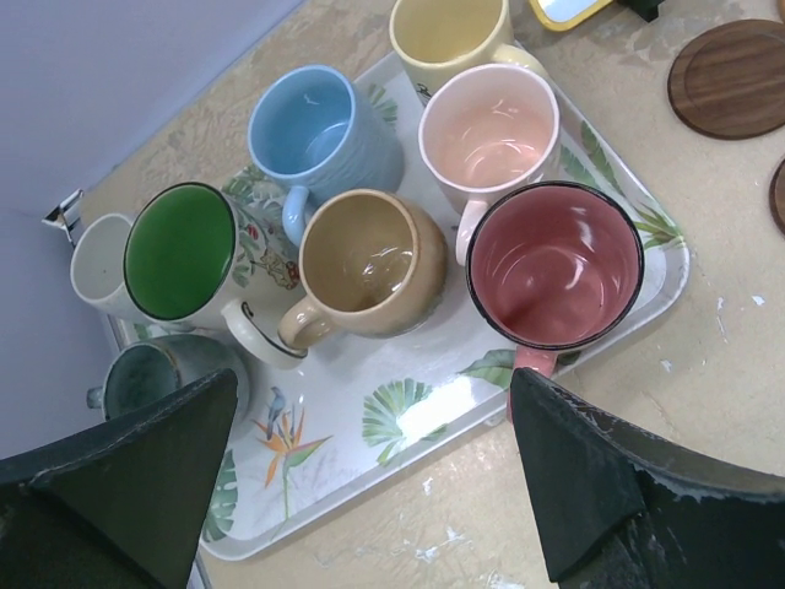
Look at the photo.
How far across, left or right, is the dark coaster near [726, 80] from the jaws? [centimetres] Round it. -> Right by 24 cm.
What's the remaining forward stroke to the dark coaster near [726, 80]? [centimetres] Round it. -> 26 cm.
Is the leaf-patterned tray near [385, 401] beyond where the jaws end up after a 30 cm advance along their pointing direction? True or false? -> False.
